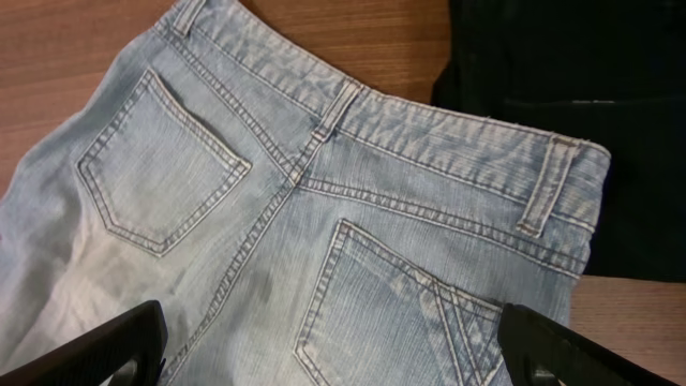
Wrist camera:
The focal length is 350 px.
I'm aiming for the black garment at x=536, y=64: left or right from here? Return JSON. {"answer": "right"}
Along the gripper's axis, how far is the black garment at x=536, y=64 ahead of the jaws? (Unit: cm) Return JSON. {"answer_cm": 16}
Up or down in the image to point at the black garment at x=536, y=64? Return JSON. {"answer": "up"}
